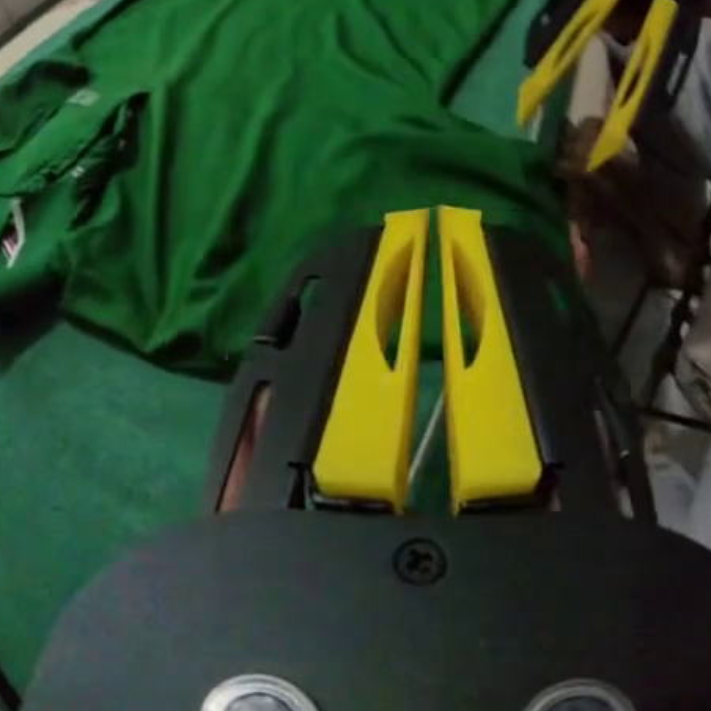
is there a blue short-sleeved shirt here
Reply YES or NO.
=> NO
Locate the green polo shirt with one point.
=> column 304, row 115
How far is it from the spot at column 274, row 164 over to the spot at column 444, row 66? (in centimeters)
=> 22.4 cm
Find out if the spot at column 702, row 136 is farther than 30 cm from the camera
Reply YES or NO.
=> YES
